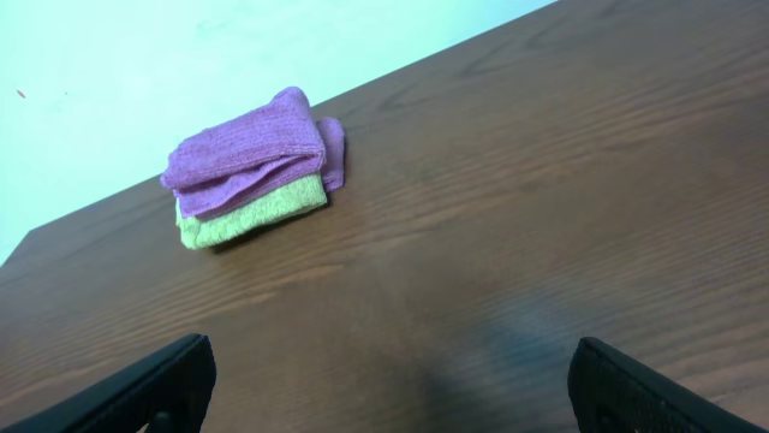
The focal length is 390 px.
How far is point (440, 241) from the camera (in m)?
0.31
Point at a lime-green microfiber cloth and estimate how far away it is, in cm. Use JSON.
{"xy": [297, 197], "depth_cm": 37.7}
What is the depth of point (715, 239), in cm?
23.9
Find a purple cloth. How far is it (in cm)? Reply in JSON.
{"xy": [252, 154], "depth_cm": 35.5}
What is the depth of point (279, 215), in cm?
37.7
